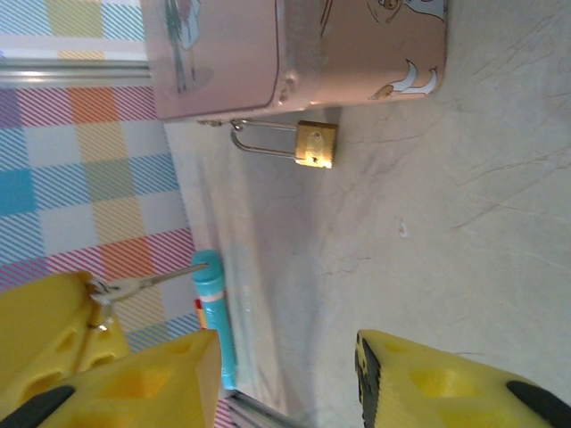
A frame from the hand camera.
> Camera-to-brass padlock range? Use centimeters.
~23.0 cm
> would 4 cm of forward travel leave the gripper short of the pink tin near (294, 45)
yep
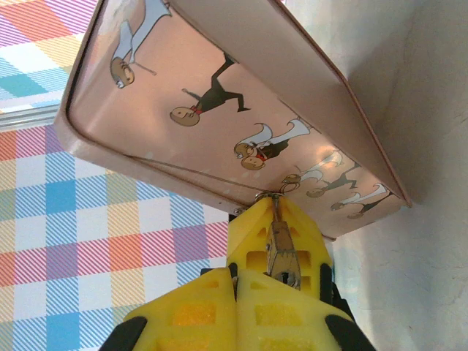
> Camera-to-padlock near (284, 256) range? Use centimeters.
~11.8 cm
